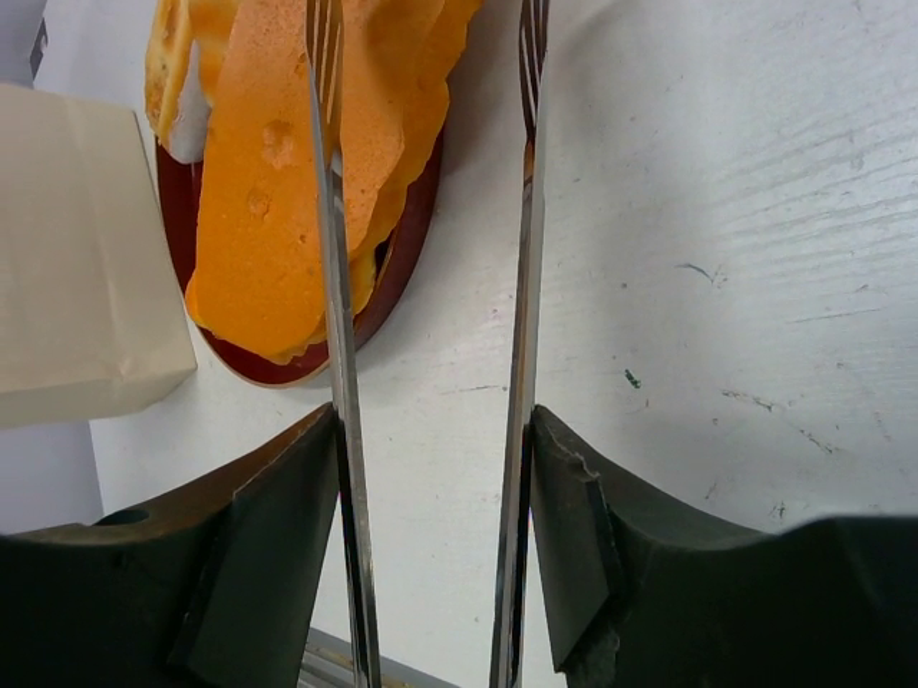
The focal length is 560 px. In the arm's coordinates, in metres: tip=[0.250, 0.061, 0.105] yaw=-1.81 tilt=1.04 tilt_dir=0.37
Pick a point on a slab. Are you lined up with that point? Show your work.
Slab: pixel (273, 215)
Spot straight below the gripper: (608, 379)
Offset right in the picture ≈ -0.110 m
Offset up in the picture ≈ 0.064 m
Picture right, in the arm's axes = (cos(yaw), sin(yaw)) = (cos(-1.81), sin(-1.81)) = (-0.237, -0.972)
Picture up, in the arm's axes = (-sin(yaw), cos(yaw)) = (0.972, -0.237)
Move = offset right · picture right + offset up · picture up = -0.110 · (-0.237, -0.972) + 0.064 · (0.972, -0.237) = (0.088, 0.092) m
New position = tip + move = (0.250, 0.061) + (0.088, 0.092) = (0.338, 0.153) m
Distance to move = √(0.088² + 0.092²) = 0.127 m
Lined up (within 0.02 m)? 0.127 ≥ 0.02, so no
